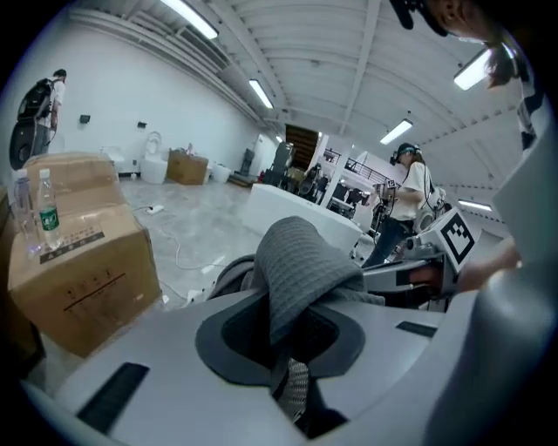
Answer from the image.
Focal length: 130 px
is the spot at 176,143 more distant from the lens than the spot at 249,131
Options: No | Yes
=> No
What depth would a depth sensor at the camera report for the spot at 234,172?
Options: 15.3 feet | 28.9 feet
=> 15.3 feet
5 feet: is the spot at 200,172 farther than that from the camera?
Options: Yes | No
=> Yes
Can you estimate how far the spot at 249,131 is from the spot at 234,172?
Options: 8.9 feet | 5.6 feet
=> 5.6 feet
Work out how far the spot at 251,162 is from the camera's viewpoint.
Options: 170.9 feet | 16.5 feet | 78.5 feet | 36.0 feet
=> 16.5 feet
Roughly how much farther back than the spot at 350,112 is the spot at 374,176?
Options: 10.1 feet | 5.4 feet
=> 10.1 feet
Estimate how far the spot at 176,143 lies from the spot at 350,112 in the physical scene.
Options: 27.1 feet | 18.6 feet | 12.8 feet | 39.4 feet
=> 12.8 feet
